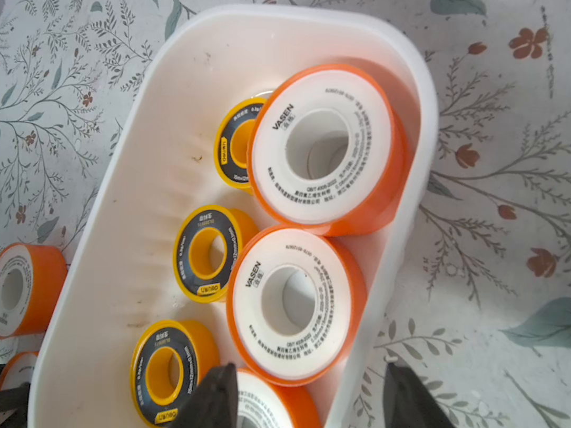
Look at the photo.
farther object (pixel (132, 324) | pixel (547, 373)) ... pixel (132, 324)
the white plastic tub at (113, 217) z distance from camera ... 209 mm
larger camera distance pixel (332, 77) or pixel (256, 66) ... pixel (256, 66)
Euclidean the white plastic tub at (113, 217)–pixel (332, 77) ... 143 mm
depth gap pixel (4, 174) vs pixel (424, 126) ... 279 mm
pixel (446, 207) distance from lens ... 174 mm
